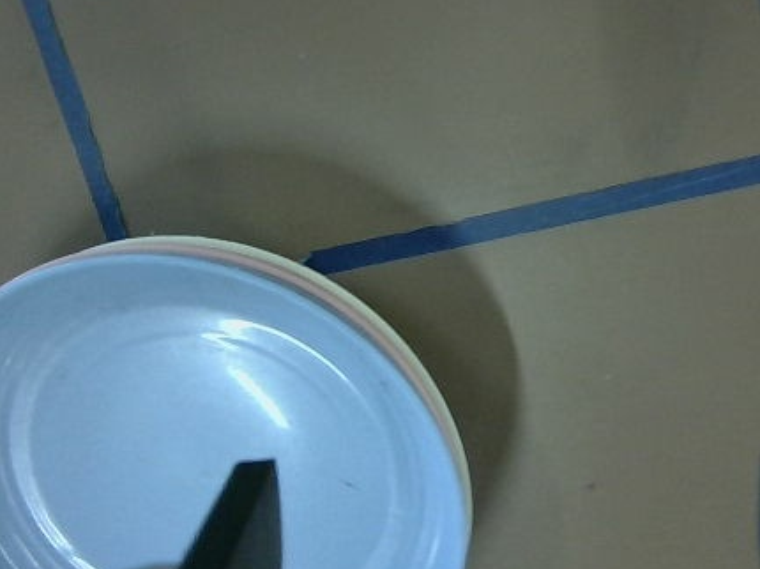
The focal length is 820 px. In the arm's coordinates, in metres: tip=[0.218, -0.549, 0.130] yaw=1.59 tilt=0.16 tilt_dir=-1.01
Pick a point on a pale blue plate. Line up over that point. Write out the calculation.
Pale blue plate: at (91, 407)
Where the gripper would land: (539, 270)
Gap right in the picture ≈ -0.175 m
Gap up in the picture ≈ -0.057 m
Picture right, in the arm's axes = (cos(yaw), sin(yaw)) = (cos(1.59), sin(1.59)) = (-0.019, 1.000)
Picture up, in the arm's axes = (-sin(yaw), cos(yaw)) = (-1.000, -0.019)
Move = gap right × picture right + gap up × picture up = -0.175 × (-0.019, 1.000) + (-0.057) × (-1.000, -0.019) = (0.060, -0.174) m
Target = tip + move = (0.218, -0.549) + (0.060, -0.174) = (0.278, -0.723) m
Length of the move = √(0.060² + (-0.174)²) = 0.184 m
Lined up already (within 0.02 m)? 0.184 ≥ 0.02, so no
